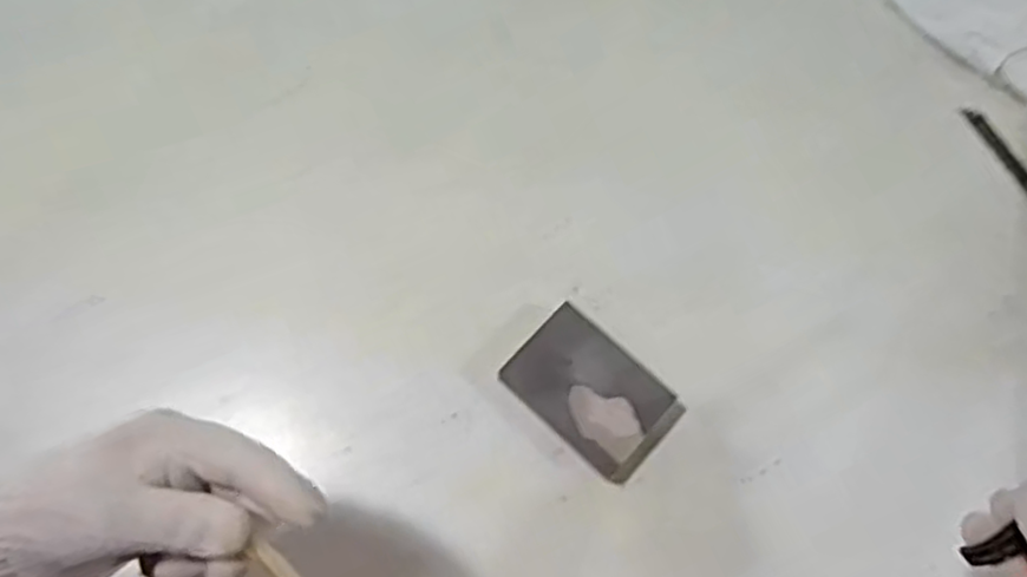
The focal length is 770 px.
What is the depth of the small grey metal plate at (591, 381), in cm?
51.4
